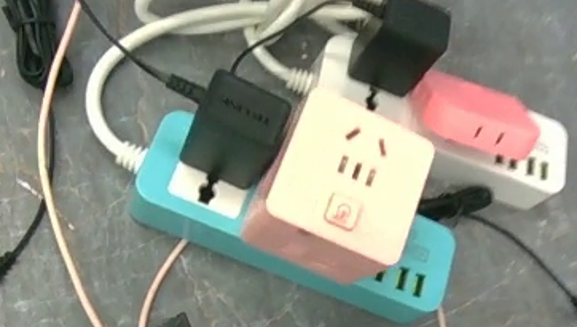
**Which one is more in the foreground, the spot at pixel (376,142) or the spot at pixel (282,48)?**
The spot at pixel (376,142)

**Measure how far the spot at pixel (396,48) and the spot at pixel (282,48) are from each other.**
Approximately 8.4 centimeters

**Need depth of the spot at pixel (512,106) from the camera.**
Approximately 37.3 centimeters

